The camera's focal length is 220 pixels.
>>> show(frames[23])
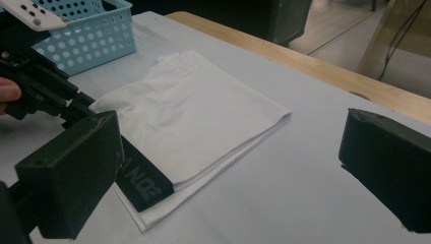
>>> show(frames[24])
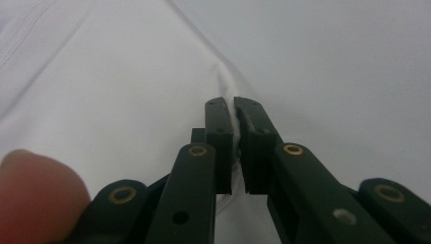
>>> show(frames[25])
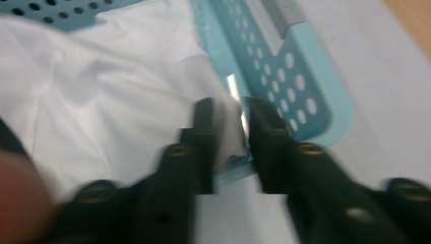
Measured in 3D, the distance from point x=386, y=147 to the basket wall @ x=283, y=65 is 0.116 metres.
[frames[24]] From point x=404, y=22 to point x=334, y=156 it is 0.081 metres.
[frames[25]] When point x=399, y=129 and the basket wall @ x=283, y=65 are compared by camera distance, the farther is point x=399, y=129.
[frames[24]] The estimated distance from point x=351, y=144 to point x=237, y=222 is 0.065 metres.
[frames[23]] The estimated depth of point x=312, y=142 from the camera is 0.260 metres.
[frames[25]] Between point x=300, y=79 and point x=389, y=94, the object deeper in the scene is point x=389, y=94.
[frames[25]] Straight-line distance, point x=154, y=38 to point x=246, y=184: 0.155 metres.
